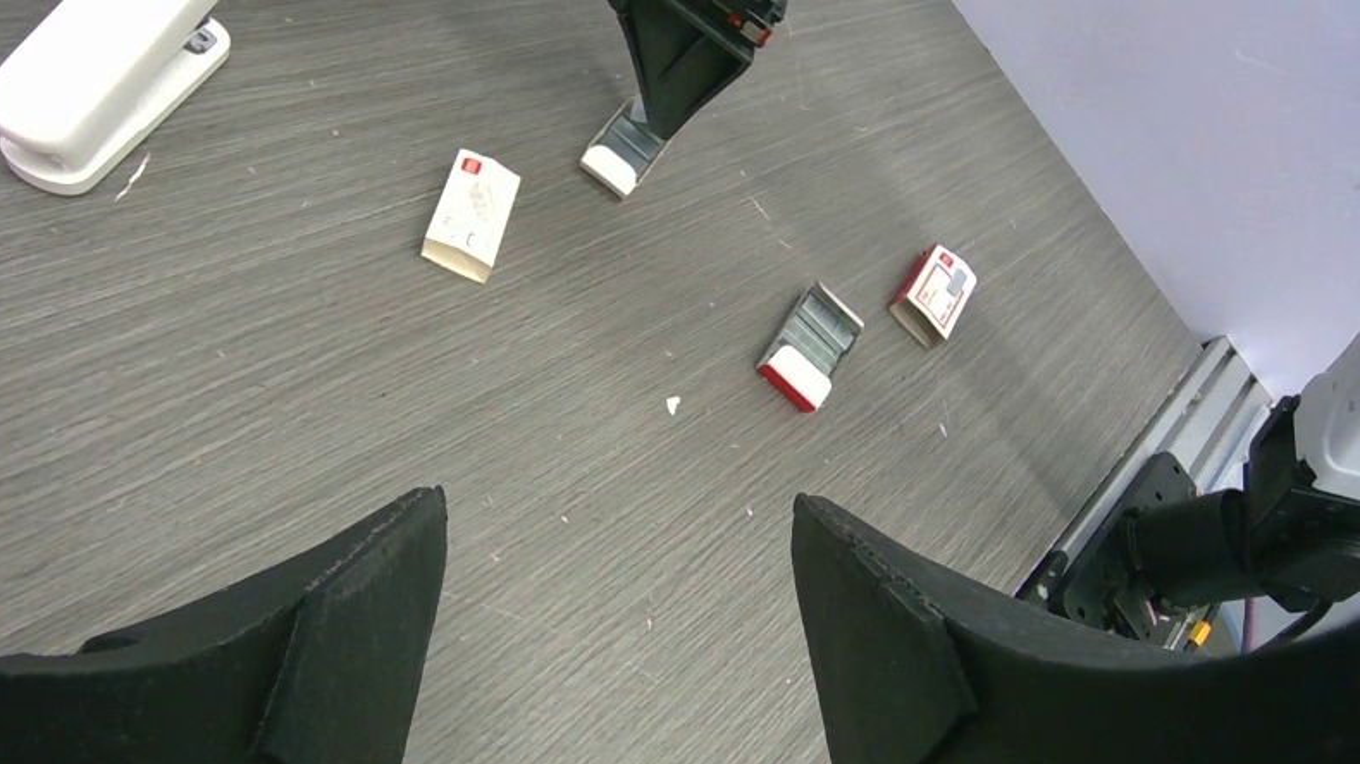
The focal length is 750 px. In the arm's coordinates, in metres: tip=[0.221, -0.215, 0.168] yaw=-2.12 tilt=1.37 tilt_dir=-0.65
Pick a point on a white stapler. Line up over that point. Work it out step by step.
White stapler: pixel (116, 59)
Spot straight below the gripper: (442, 637)
Offset right in the image ≈ -0.146 m
Offset up in the image ≈ 0.177 m
Image right, in the arm's axes = (cos(yaw), sin(yaw)) = (cos(-2.12), sin(-2.12)) = (-0.522, -0.853)
Image up, in the arm's axes = (-sin(yaw), cos(yaw)) = (0.853, -0.522)
Move = offset right · image right + offset up · image up = -0.146 · (-0.522, -0.853) + 0.177 · (0.853, -0.522) = (0.227, 0.032) m
Target = tip + move = (0.221, -0.215) + (0.227, 0.032) = (0.448, -0.183) m
Distance to move = √(0.227² + 0.032²) = 0.229 m
Lined up already (within 0.02 m)? 0.229 ≥ 0.02, so no
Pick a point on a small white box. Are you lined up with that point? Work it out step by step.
Small white box: pixel (470, 219)
Spot straight below the gripper: (442, 637)
Offset right in the image ≈ -0.013 m (measured parallel to the ground, though from here the point appears right of the landing spot)
Offset up in the image ≈ 0.173 m
Image right, in the arm's axes = (cos(yaw), sin(yaw)) = (cos(-2.12), sin(-2.12)) = (-0.522, -0.853)
Image up, in the arm's axes = (-sin(yaw), cos(yaw)) = (0.853, -0.522)
Move = offset right · image right + offset up · image up = -0.013 · (-0.522, -0.853) + 0.173 · (0.853, -0.522) = (0.154, -0.079) m
Target = tip + move = (0.221, -0.215) + (0.154, -0.079) = (0.375, -0.294) m
Distance to move = √(0.154² + (-0.079)²) = 0.173 m
Lined up (within 0.02 m)? 0.173 ≥ 0.02, so no
